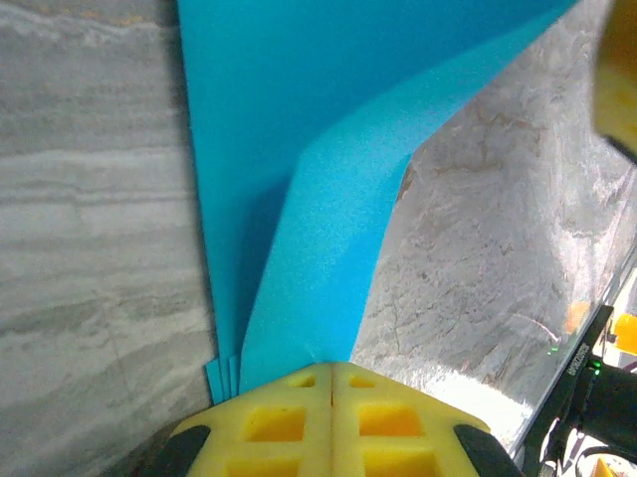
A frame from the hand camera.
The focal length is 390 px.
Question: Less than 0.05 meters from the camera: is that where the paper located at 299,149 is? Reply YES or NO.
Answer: NO

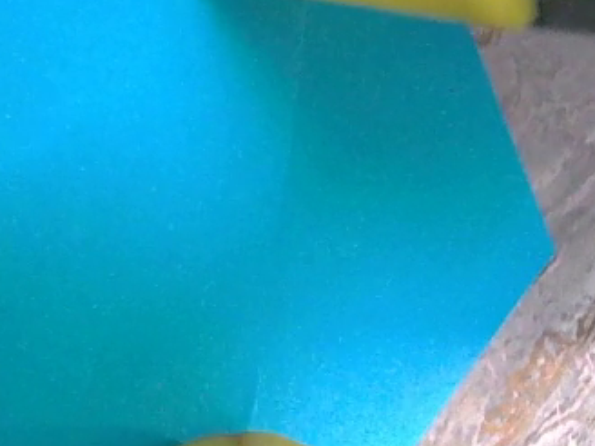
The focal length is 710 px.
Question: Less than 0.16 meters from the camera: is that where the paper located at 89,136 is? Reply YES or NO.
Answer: YES

